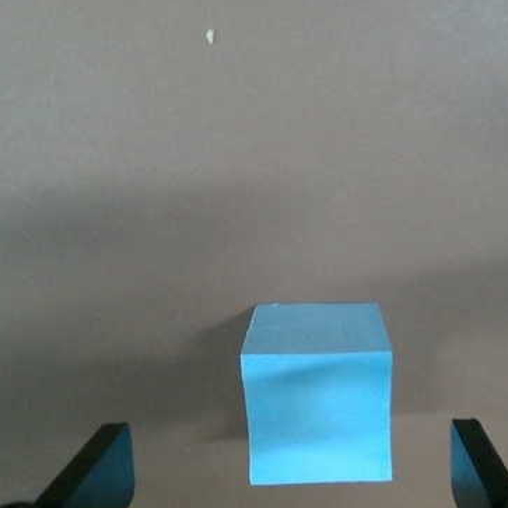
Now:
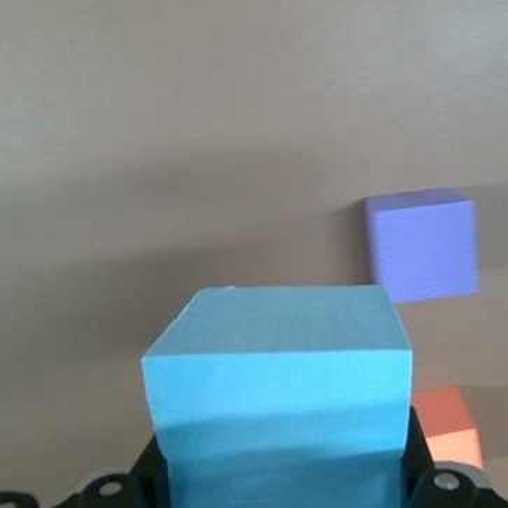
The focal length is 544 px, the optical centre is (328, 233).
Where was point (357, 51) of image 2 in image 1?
out of view
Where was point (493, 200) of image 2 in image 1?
out of view
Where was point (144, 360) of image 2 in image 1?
moved
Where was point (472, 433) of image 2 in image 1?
out of view
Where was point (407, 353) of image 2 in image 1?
moved
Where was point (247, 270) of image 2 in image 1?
out of view
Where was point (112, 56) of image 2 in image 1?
out of view
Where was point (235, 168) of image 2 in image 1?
out of view
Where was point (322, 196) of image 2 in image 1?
out of view
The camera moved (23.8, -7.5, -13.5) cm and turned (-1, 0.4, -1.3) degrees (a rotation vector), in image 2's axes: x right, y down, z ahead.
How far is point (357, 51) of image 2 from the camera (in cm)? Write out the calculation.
Same point in image 1: out of view, so can't triangulate
Estimated depth ≈ 35.9 cm
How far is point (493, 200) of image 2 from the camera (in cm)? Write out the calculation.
Same point in image 1: out of view, so can't triangulate
Estimated depth ≈ 38.4 cm
